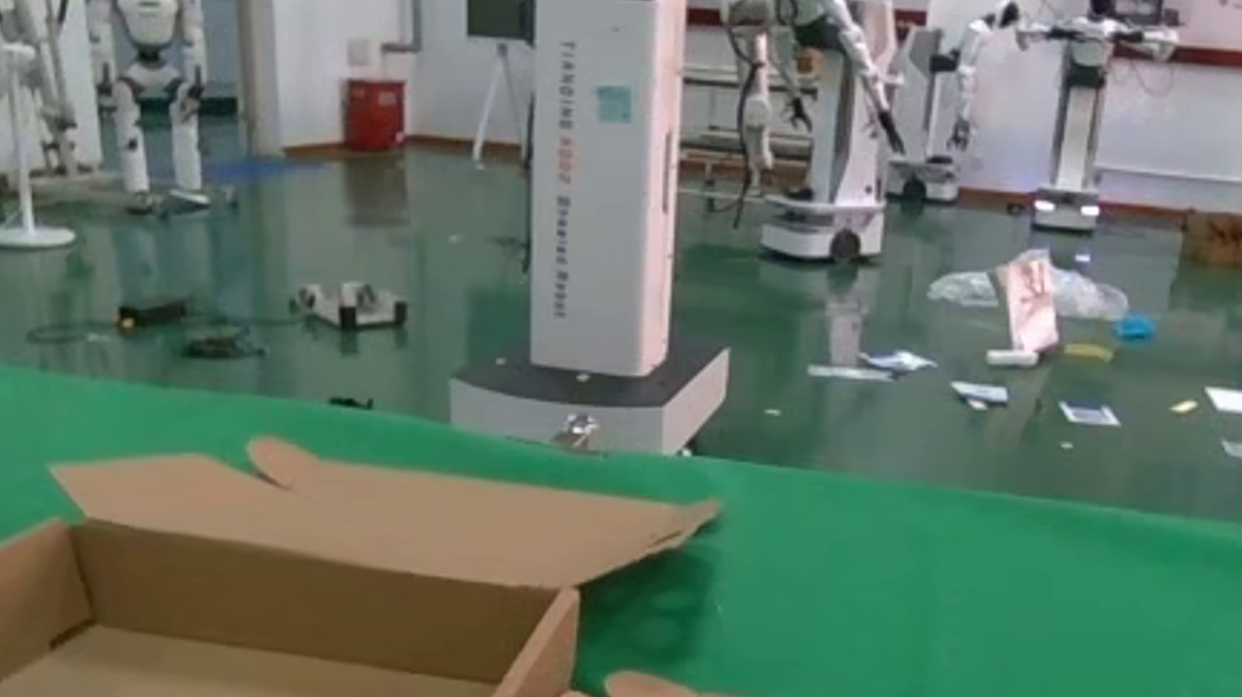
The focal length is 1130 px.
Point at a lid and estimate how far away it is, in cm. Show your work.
Location: (391, 517)
Endpoints: (62, 465), (655, 551)
Apparent span = √((655 − 62)² + (551 − 465)²) = 599 px
Actual span ≈ 30.3 cm
Depth = focal length × actual span ÷ apparent span = 1130 × 30.3 ÷ 599 = 57.2 cm
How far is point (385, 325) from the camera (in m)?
4.025
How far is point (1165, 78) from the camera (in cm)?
649.8
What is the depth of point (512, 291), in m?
4.685
